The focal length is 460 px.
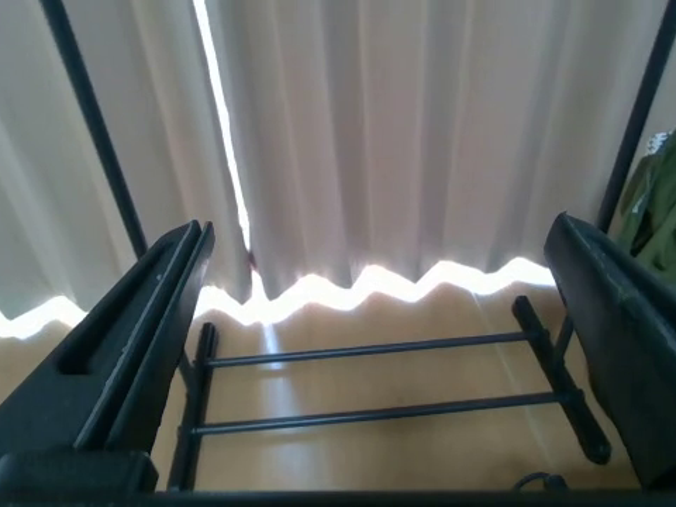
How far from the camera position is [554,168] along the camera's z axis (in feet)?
3.183

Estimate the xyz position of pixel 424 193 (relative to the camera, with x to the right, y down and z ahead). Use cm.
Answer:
(18.5, -12.7, 96.6)

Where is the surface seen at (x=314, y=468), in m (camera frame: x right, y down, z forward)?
(-0.040, 0.379, 0.794)

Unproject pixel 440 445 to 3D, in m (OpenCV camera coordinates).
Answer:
(0.185, 0.348, 0.812)

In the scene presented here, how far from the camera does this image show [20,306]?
3.633 ft

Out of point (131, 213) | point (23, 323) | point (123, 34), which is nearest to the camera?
point (131, 213)

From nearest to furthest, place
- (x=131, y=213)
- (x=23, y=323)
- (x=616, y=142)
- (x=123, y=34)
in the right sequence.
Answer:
1. (x=131, y=213)
2. (x=123, y=34)
3. (x=616, y=142)
4. (x=23, y=323)

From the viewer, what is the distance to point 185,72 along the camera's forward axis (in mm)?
801

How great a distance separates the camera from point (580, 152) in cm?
94.6

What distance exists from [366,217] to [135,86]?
1.718ft

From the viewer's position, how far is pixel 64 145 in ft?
2.887

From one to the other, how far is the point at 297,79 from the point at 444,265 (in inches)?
22.30

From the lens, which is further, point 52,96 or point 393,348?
point 393,348

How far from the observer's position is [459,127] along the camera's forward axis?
2.970 feet

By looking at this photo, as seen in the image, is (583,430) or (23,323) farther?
(23,323)

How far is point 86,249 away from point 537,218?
103.1 cm

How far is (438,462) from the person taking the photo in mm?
788

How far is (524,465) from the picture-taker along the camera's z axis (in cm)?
77.4

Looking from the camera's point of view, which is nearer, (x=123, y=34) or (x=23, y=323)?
(x=123, y=34)

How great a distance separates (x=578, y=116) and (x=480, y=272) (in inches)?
16.13

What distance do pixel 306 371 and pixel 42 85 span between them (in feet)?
2.405

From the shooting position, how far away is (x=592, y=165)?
3.147 ft

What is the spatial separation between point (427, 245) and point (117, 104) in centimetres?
70.1
